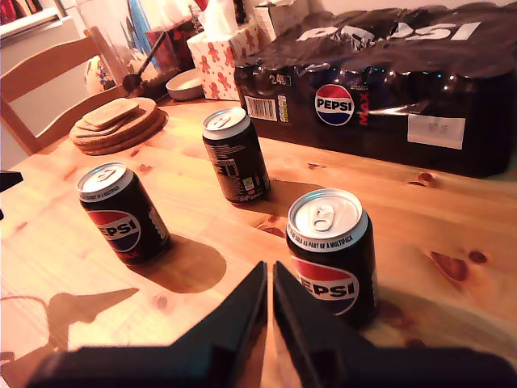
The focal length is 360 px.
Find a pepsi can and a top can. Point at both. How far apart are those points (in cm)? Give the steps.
Pepsi can: at (329, 238), depth ~ 24.8 cm
Top can: at (327, 220), depth ~ 26.2 cm
Offset across the image ~ 1.1 cm
Depth offset = 26.2 - 24.8 = 1.4 cm
Total distance = sqrt(offset across the image**2 + depth offset**2) = sqrt(1.1**2 + 1.4**2) = 1.8 cm
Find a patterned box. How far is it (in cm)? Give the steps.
Pixel: (214, 58)
Edge pixels: (224, 39), (235, 99)
Apparent size = sqrt((235 - 224)**2 + (99 - 39)**2) = 61 px
True size ~ 11.6 cm
Distance = focal length * true size / apparent size = 360 * 11.6 / 61 = 68.5 cm
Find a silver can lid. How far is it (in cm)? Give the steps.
Pixel: (227, 123)
Edge pixels: (204, 129), (248, 117)
Apparent size = sqrt((248 - 204)**2 + (129 - 117)**2) = 46 px
True size ~ 5.3 cm
Distance = focal length * true size / apparent size = 360 * 5.3 / 46 = 41.5 cm
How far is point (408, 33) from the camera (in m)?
0.502
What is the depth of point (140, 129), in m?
0.711
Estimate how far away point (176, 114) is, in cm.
78.1
